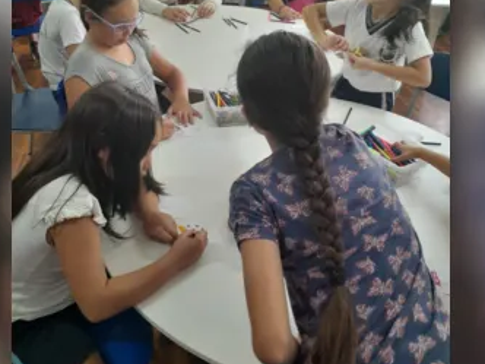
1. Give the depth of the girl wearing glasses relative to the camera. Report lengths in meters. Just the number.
1.92
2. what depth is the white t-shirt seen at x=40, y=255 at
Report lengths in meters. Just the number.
1.83
